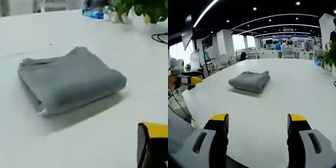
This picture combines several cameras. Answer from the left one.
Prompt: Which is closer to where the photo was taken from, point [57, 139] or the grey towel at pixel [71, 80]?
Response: Point [57, 139].

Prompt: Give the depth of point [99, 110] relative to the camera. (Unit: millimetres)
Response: Approx. 332mm.

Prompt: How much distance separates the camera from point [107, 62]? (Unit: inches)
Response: Approx. 20.1in.

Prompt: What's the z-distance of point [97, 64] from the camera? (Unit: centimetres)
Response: Approx. 39.2cm.

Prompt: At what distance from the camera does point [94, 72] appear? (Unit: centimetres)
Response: Approx. 36.2cm.

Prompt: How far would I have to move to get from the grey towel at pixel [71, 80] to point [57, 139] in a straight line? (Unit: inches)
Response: Approx. 4.5in.

